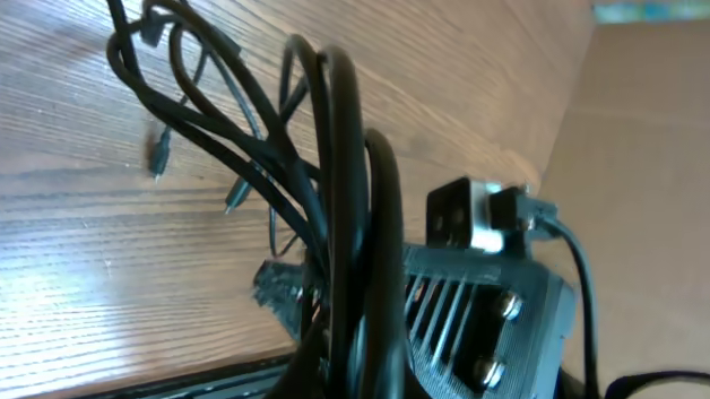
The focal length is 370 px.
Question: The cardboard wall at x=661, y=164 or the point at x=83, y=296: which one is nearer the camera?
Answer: The point at x=83, y=296.

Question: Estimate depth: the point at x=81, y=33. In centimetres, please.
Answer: 25.1 centimetres.

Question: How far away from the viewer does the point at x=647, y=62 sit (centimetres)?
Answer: 78.1 centimetres.

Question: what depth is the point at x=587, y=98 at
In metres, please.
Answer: 0.857 metres.

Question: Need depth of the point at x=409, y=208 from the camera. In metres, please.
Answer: 0.561 metres.

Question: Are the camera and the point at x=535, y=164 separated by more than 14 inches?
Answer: Yep.

